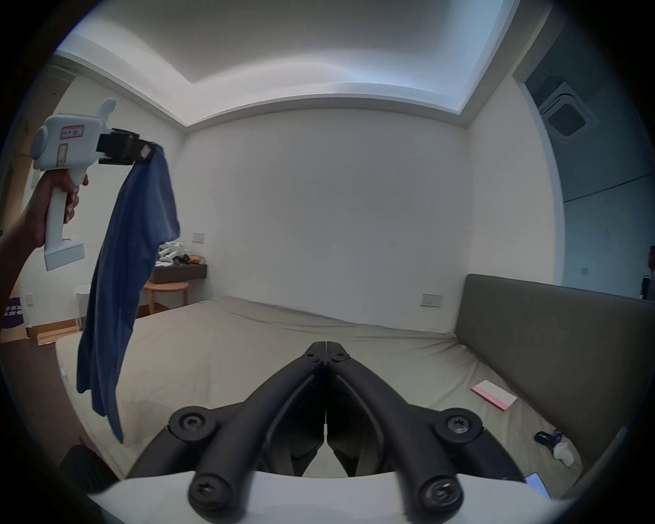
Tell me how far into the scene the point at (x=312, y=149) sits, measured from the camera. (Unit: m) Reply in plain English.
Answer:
From where the picture was taken, the point at (x=312, y=149) is about 1.47 metres away.
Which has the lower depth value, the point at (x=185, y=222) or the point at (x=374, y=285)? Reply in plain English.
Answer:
Depth-wise, of the point at (x=185, y=222) and the point at (x=374, y=285), the nearer is the point at (x=374, y=285).
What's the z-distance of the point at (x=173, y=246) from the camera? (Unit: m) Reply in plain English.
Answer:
Along the camera's viewing axis, the point at (x=173, y=246) is 1.37 metres out.
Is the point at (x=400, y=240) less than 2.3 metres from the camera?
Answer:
Yep
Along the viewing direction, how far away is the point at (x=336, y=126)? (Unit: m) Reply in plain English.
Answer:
From the lens, the point at (x=336, y=126) is about 1.44 metres away.
